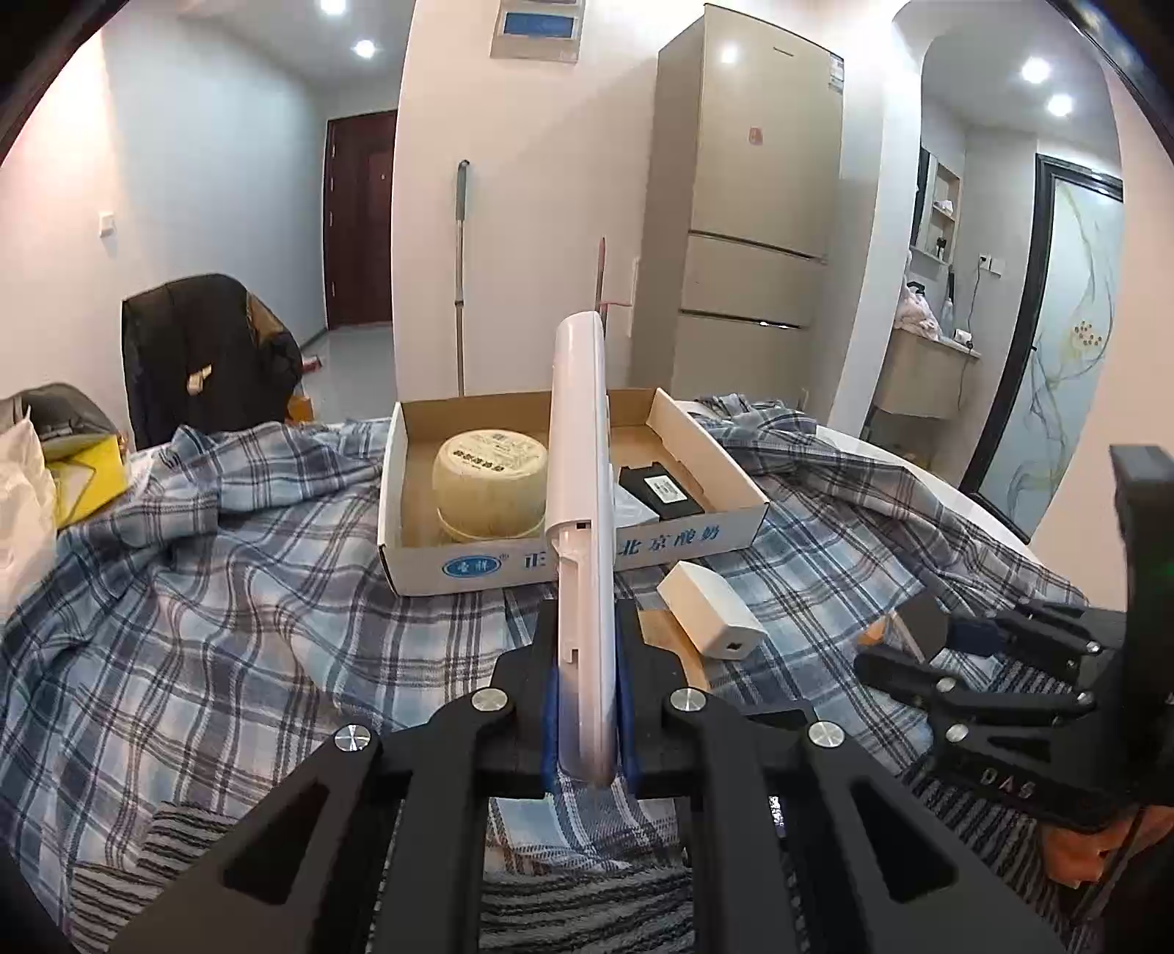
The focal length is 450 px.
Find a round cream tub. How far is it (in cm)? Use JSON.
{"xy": [490, 485], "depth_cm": 23.7}
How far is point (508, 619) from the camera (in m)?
0.23
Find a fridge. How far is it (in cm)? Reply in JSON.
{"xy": [749, 221], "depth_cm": 109.8}
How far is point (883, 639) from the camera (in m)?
0.16
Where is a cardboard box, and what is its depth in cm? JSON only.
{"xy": [514, 569], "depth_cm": 24.5}
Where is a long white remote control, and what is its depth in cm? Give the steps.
Position in the image: (580, 456)
Edges: (552, 548), (615, 546)
Apparent size = sqrt((615 - 552)^2 + (548 - 546)^2) = 63 px
Physical size ≈ 1.5 cm
Distance from the camera = focal length * physical size / apparent size = 450 * 1.5 / 63 = 10.7 cm
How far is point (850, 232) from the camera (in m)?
1.30
